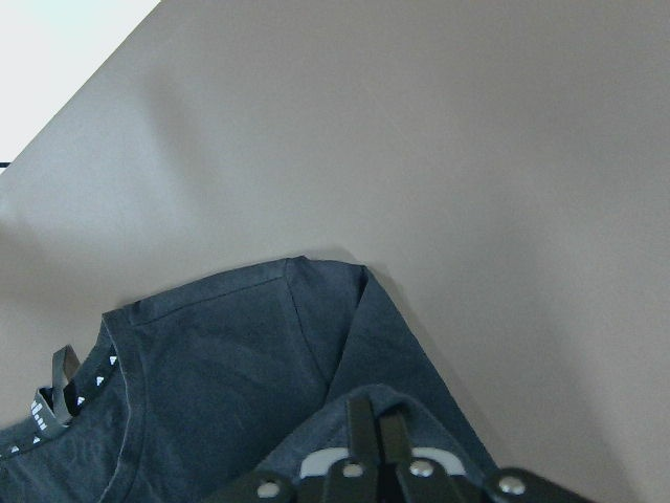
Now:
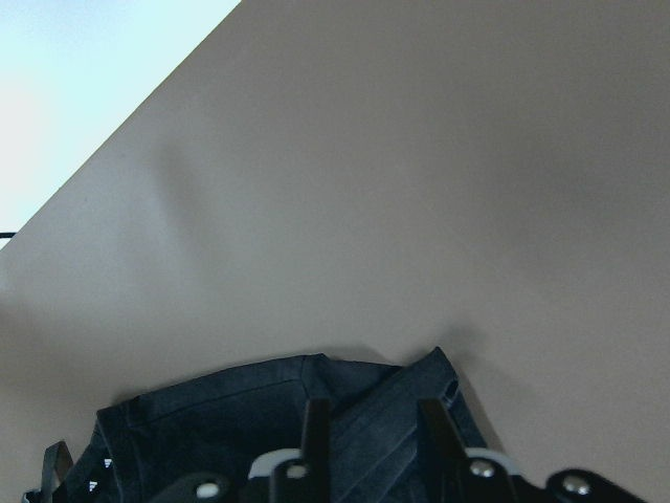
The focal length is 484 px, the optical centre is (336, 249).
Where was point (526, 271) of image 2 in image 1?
[476, 180]
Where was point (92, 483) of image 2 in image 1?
[99, 378]
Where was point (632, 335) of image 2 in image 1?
[560, 229]
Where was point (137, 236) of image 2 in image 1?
[131, 159]
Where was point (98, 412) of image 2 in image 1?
[104, 315]
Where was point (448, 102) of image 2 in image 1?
[412, 31]
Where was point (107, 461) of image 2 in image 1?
[112, 358]
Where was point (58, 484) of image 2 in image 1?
[67, 382]
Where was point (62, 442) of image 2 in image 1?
[68, 346]
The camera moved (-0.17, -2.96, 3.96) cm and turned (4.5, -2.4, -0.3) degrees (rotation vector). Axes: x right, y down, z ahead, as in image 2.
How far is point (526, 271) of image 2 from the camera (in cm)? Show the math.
In image 1: (476, 180)
Lens distortion: small
Corrected for the turn = (476, 180) rotated by (-4.5, 2.4, 0.3) degrees = (497, 219)
Disparity in y = 219 - 271 = -52 px
Pixels from centre = 219 - 249 = -30 px
Depth = (focal length · move down - pixels from centre · move ahead) / disparity = (484 · (-2.96) - (-30) · 3.96) / (-52) = (-1432.64 - (-118.8)) / (-52) = -1313.84 / (-52) = 25.3 cm
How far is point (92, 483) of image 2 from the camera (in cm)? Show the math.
In image 1: (99, 378)
Lens distortion: small
Corrected for the turn = (99, 378) rotated by (-4.5, 2.4, 0.3) degrees = (118, 415)
Disparity in y = 415 - 483 = -68 px
Pixels from centre = 415 - 249 = 166 px
Depth = (focal length · move down - pixels from centre · move ahead) / disparity = (484 · (-2.96) - 166 · 3.96) / (-68) = (-1432.64 - 657.36) / (-68) = -2090 / (-68) = 30.7 cm
